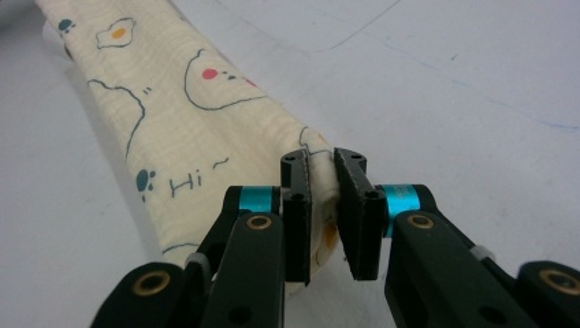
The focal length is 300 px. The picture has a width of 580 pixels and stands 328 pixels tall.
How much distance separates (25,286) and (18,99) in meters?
0.156

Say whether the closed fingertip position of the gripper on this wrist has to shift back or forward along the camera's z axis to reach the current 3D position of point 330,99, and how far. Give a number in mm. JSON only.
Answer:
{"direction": "forward", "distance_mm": 48}

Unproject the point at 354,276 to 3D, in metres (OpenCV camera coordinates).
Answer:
(0.018, 0.031, 0.082)

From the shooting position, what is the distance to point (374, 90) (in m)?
0.157

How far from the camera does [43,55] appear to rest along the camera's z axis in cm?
24.9

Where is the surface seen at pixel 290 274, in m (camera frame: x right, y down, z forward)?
(0.000, 0.029, 0.079)

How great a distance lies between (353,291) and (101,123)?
0.593ft

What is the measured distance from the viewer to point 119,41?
21.3 cm

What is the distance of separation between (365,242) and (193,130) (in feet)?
0.390

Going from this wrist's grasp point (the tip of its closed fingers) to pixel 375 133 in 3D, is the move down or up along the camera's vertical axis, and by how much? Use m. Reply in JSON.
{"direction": "up", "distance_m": 0.021}

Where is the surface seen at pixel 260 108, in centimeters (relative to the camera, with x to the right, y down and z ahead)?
(-1.4, -2.6, 14.3)

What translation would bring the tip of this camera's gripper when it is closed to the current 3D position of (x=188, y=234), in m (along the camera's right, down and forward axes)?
(-0.050, 0.022, 0.009)

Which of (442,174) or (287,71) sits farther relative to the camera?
(287,71)

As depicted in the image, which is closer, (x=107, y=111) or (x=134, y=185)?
(x=134, y=185)

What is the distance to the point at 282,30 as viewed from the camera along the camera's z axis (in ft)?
0.646

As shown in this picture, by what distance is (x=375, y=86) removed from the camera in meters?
0.158

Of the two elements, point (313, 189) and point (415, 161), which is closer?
point (313, 189)

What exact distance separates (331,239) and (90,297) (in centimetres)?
11.7

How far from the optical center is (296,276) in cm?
7.9

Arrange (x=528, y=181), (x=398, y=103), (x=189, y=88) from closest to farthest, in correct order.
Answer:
1. (x=528, y=181)
2. (x=398, y=103)
3. (x=189, y=88)

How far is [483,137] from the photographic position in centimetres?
13.2

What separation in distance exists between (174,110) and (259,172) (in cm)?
8.1

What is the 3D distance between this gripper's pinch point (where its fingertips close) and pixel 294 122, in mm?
33

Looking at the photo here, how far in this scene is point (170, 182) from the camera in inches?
5.72

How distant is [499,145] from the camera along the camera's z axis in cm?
12.9

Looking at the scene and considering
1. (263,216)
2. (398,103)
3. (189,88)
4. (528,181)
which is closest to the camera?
(263,216)

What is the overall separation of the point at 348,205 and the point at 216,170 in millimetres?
74
